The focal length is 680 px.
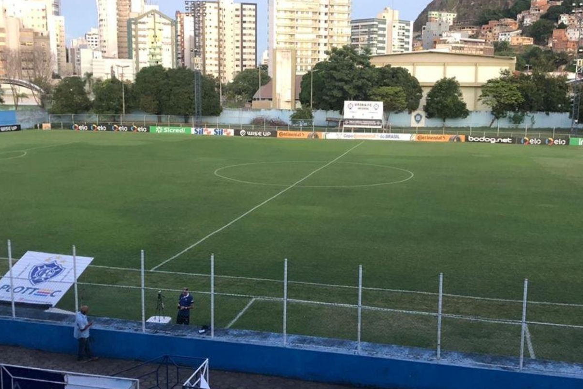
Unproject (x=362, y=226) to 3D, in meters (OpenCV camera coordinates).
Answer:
(2.79, 1.23, 26.43)

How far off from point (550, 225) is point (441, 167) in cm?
1897

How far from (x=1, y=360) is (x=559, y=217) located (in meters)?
22.3

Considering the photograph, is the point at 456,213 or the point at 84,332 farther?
the point at 456,213

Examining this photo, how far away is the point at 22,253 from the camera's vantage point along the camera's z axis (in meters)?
21.2

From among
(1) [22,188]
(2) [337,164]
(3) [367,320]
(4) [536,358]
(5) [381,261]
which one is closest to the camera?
(4) [536,358]

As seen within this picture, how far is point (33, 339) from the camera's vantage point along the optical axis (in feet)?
48.1

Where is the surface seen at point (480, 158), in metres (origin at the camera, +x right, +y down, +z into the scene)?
(14.56, -2.75, 52.03)

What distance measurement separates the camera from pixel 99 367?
13.8m

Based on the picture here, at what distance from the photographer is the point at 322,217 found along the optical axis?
27852mm

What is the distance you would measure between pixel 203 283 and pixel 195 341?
5.05m

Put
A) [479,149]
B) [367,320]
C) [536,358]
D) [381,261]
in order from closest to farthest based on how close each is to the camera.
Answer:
[536,358], [367,320], [381,261], [479,149]

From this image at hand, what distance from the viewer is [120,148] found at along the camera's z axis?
56.9 m

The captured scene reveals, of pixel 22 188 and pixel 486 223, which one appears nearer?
pixel 486 223

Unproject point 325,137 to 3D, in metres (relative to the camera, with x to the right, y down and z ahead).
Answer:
(3.60, -5.96, 72.12)

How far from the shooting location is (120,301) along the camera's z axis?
1683cm

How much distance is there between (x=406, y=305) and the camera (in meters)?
17.0

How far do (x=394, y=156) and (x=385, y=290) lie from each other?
1448 inches

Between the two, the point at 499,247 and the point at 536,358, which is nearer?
the point at 536,358

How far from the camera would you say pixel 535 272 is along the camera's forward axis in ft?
65.7

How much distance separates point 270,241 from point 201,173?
1827cm

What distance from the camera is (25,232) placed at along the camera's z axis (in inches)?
964

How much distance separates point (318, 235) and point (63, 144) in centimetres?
4121
